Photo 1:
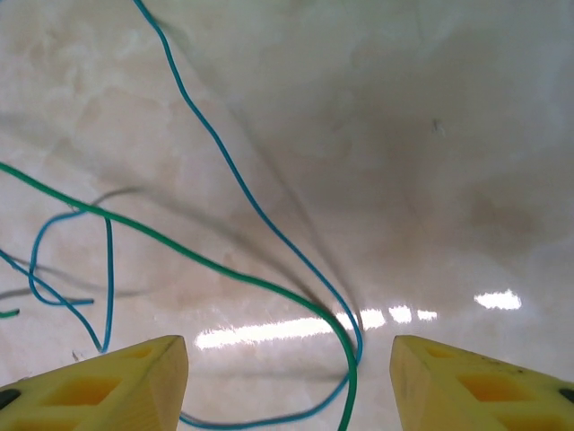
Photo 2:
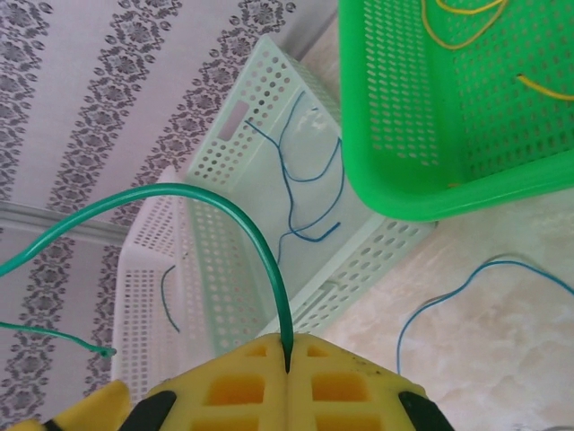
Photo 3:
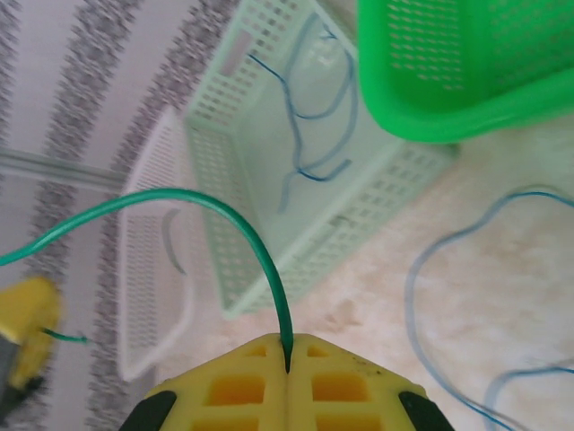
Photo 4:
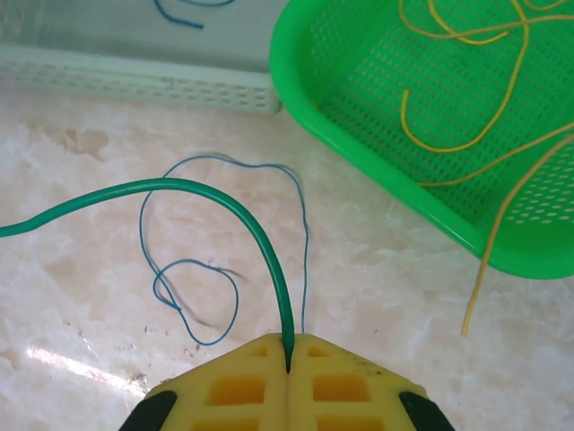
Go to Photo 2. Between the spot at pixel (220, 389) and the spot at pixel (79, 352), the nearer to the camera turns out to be the spot at pixel (220, 389).
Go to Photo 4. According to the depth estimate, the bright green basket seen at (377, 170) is 22.3 centimeters from the camera.
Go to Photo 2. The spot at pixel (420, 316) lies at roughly 28.4 centimeters from the camera.
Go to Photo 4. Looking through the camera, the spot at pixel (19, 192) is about 30.9 centimeters away.
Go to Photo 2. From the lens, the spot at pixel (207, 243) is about 47.8 centimeters away.
